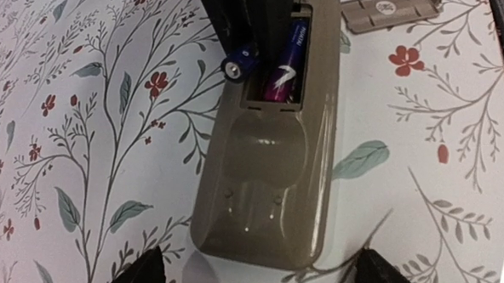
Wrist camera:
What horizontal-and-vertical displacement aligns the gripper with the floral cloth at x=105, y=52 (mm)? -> Left by 107 millimetres / up by 52 millimetres.
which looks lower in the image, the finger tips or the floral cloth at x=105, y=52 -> The finger tips.
